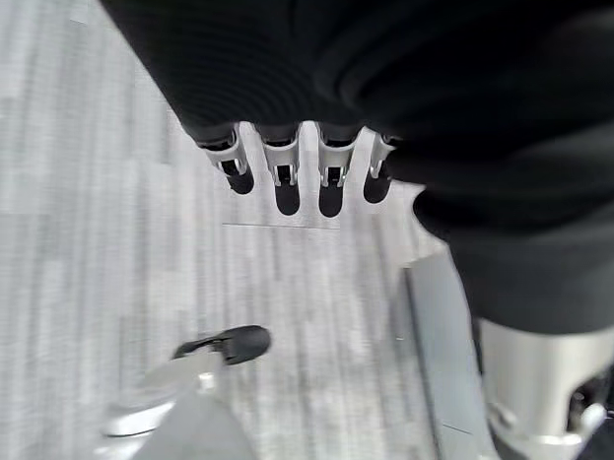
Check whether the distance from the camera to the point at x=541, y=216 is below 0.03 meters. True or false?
false
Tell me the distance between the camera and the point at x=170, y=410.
about 0.294 meters
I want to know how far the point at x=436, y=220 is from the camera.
about 0.089 meters
